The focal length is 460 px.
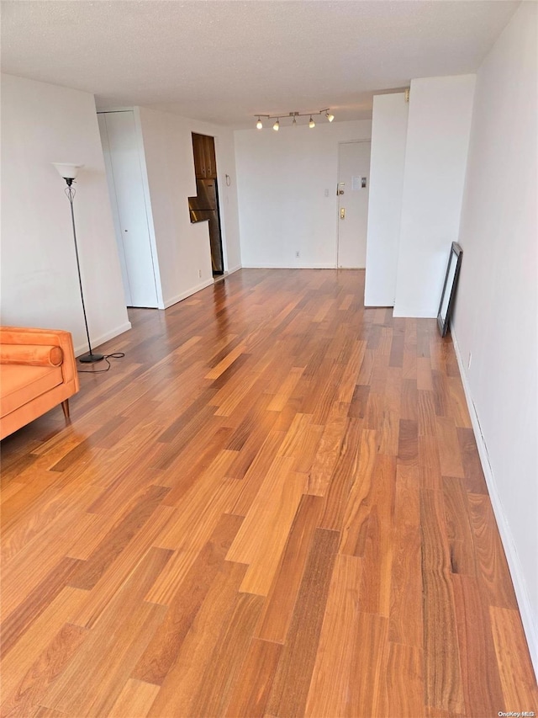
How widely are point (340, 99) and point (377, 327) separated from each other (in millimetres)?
2760

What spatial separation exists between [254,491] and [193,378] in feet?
5.30

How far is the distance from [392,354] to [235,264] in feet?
16.0

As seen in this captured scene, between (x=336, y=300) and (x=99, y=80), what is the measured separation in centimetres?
357

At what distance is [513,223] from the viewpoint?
2336 mm

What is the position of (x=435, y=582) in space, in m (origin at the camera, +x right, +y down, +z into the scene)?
(0.65, 0.87, 1.79)

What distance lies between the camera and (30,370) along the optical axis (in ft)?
9.55

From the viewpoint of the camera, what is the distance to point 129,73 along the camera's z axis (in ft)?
11.9

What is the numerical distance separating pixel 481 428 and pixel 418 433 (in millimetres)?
357

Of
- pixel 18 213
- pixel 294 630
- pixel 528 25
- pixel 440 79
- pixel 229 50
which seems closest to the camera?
pixel 294 630

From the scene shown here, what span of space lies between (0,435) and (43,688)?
153cm

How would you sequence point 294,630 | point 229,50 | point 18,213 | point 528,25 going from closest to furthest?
1. point 294,630
2. point 528,25
3. point 229,50
4. point 18,213

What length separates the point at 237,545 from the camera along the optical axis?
2.03m

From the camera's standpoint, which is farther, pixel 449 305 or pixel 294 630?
pixel 449 305

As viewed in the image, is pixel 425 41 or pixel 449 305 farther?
pixel 449 305

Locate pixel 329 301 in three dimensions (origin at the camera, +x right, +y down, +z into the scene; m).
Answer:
(0.80, -0.75, 6.04)

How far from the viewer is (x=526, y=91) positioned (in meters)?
2.28

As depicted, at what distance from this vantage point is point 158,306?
6.03 meters

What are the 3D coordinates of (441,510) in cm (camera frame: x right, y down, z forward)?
(82, 72, 218)

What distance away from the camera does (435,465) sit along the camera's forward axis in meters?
2.51

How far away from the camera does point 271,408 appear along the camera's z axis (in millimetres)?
3234

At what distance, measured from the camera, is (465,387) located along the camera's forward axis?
10.9 feet
